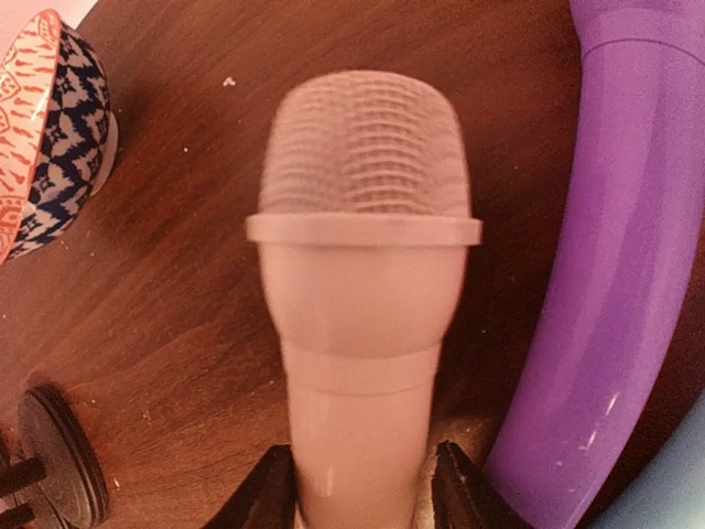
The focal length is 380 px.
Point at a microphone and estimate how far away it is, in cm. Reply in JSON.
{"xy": [364, 228], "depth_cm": 6.4}
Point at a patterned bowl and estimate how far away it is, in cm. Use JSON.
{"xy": [57, 120], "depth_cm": 9.2}
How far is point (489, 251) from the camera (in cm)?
10.2
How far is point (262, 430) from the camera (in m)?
0.127
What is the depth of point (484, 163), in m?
0.102
